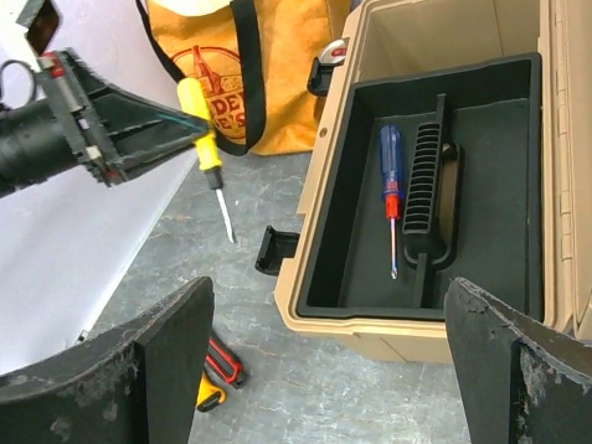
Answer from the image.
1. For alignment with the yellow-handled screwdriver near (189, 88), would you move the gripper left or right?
left
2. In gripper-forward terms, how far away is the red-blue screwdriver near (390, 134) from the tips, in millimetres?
~341 millimetres
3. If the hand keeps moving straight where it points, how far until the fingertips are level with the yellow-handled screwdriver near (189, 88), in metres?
~0.284 metres
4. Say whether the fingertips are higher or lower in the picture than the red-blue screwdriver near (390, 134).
lower
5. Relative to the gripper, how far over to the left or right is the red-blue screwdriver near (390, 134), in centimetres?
6.8 centimetres to the right
